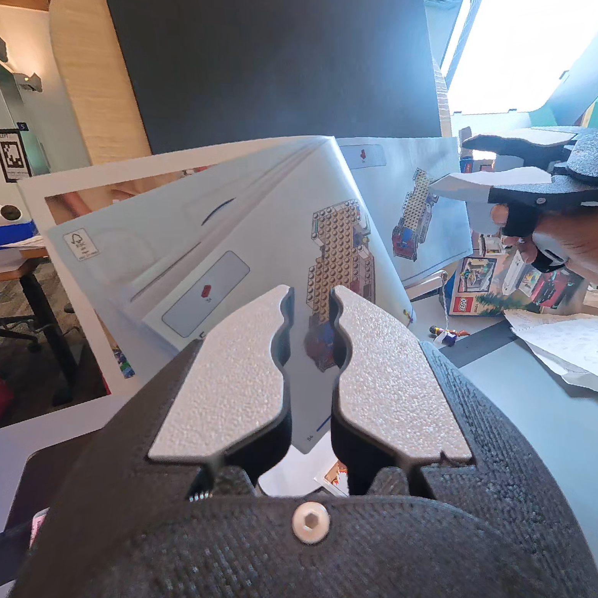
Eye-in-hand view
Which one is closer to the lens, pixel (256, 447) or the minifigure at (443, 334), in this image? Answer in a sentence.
Pixel (256, 447) is nearer.
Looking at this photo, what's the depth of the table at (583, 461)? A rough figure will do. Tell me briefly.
About 11 inches from the camera.
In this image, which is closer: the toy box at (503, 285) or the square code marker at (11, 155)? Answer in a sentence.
That's the toy box.
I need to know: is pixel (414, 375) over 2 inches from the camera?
Yes.
